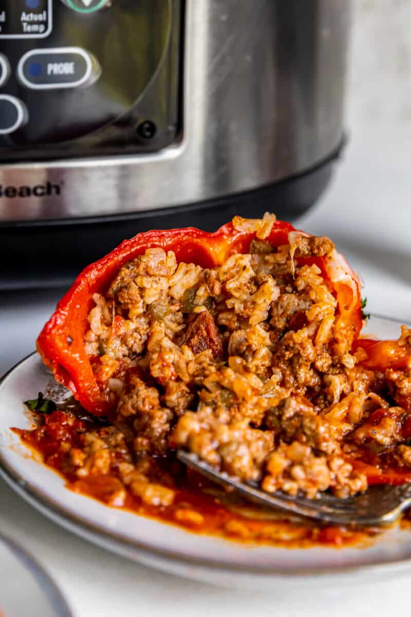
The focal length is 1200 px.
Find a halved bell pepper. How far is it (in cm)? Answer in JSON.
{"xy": [187, 250], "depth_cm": 35.0}
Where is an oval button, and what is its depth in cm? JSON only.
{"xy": [58, 68], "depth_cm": 38.0}
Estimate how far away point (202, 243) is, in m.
0.349
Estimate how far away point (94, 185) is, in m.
0.400
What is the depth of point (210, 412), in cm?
30.9
